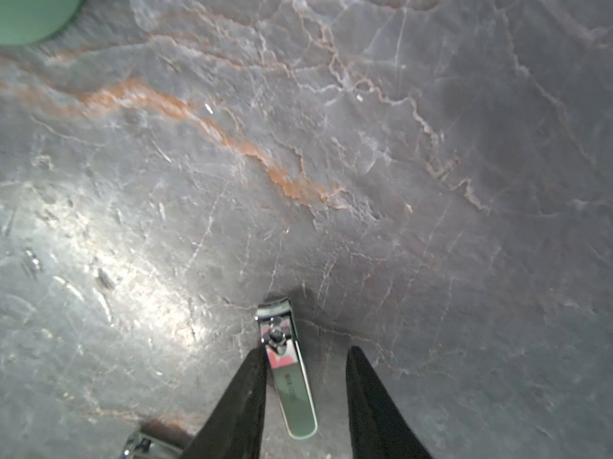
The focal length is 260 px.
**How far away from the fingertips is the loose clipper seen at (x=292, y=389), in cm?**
approximately 1.3 centimetres

